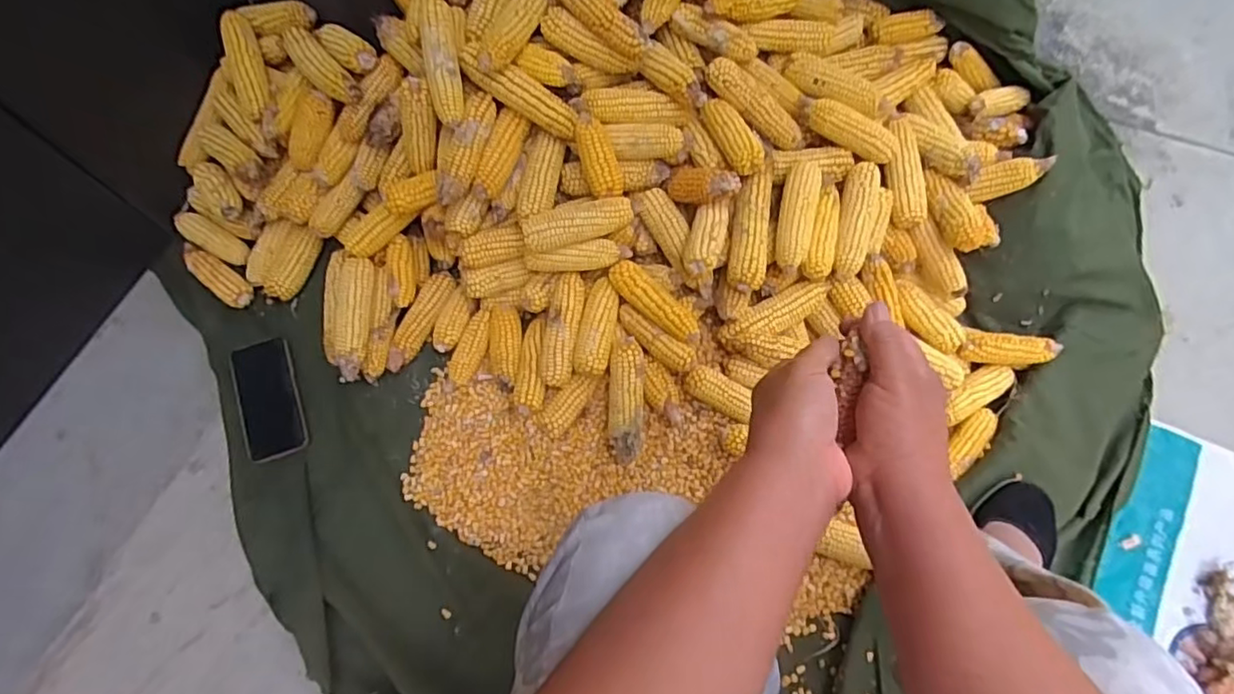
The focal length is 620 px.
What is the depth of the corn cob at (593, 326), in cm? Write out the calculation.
Edge pixels: (607, 277), (587, 375)
Actual span across the line of sight ≈ 13.0 cm
Apparent span = √((607 − 587)² + (375 − 277)²) = 100 px
Depth = focal length × actual span ÷ apparent span = 620 × 13.0 ÷ 100 = 80.6 cm
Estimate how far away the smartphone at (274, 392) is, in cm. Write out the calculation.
Edge pixels: (256, 343), (280, 457)
Actual span across the line of sight ≈ 15.4 cm
Apparent span = √((280 − 256)² + (457 − 343)²) = 116 px
Depth = focal length × actual span ÷ apparent span = 620 × 15.4 ÷ 116 = 82.3 cm
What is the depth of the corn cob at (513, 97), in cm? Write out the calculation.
Edge pixels: (461, 50), (575, 130)
Actual span across the line of sight ≈ 17.4 cm
Apparent span = √((575 − 461)² + (130 − 50)²) = 139 px
Depth = focal length × actual span ÷ apparent span = 620 × 17.4 ÷ 139 = 77.6 cm
